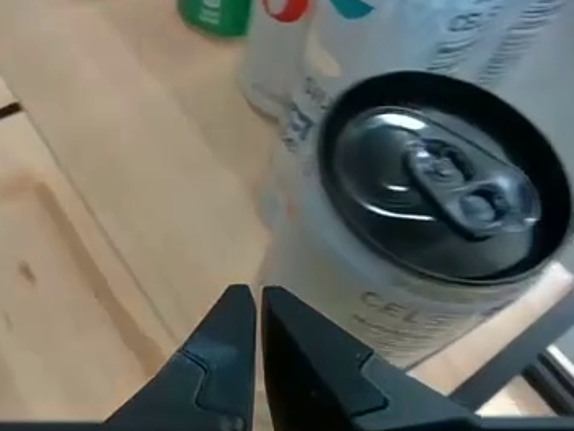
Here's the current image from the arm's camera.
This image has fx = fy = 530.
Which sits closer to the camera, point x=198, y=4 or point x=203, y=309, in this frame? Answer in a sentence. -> Comparing how far point x=198, y=4 and point x=203, y=309 are from the camera, the nearer is point x=203, y=309.
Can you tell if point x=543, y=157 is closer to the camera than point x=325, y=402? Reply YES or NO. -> NO.
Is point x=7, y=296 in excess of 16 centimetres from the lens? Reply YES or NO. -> YES.
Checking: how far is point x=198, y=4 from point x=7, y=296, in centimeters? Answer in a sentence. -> The estimated distance from point x=7, y=296 to point x=198, y=4 is 24.9 centimetres.
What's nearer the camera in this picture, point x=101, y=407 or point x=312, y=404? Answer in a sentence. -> Between point x=101, y=407 and point x=312, y=404, the one closer to the camera is point x=312, y=404.
